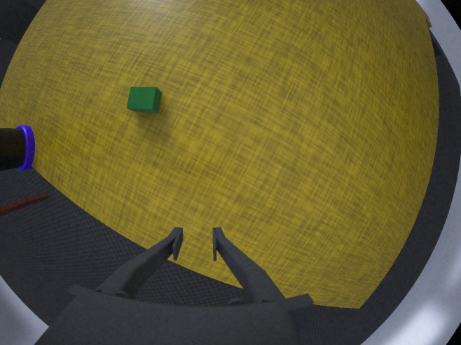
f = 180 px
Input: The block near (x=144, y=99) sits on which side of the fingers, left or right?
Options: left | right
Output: left
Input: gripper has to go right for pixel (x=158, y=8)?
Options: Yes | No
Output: No
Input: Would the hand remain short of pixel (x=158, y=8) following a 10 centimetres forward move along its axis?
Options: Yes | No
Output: No
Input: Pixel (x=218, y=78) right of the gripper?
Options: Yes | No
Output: Yes
